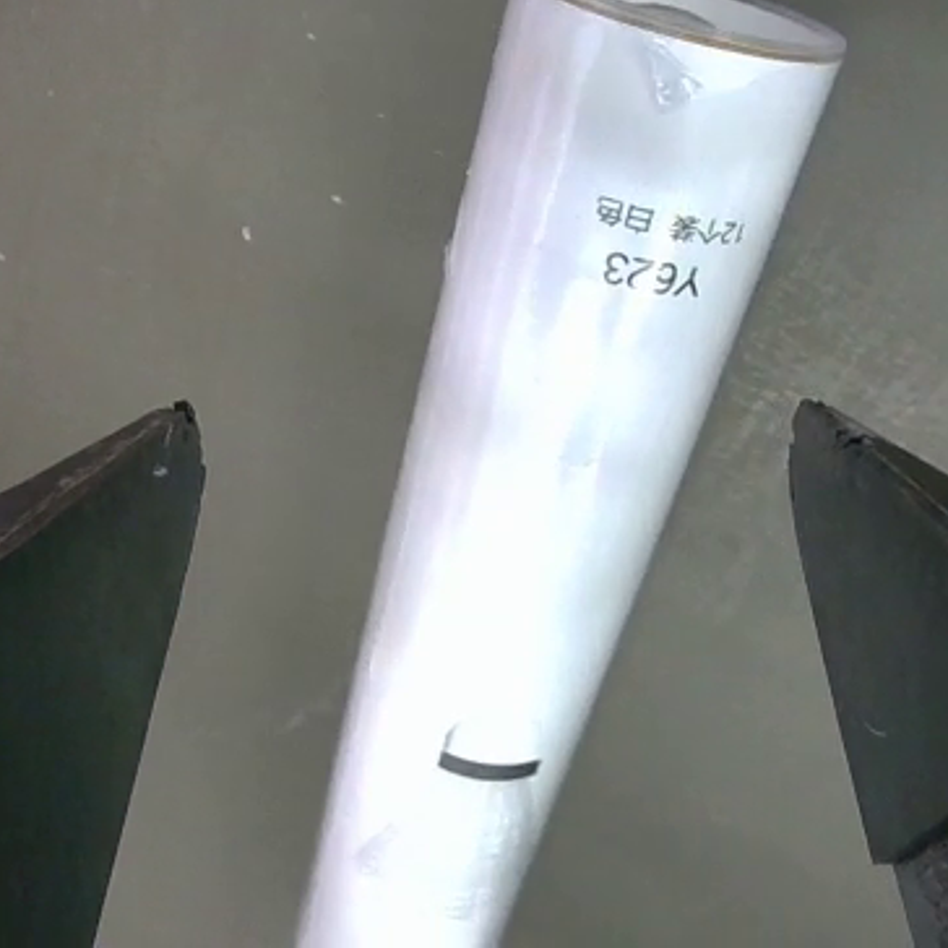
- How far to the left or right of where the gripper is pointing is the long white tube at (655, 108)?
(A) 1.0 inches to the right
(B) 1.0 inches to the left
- A
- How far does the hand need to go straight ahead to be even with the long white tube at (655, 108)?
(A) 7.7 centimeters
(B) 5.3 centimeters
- B
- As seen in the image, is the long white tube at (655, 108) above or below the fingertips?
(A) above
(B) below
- A
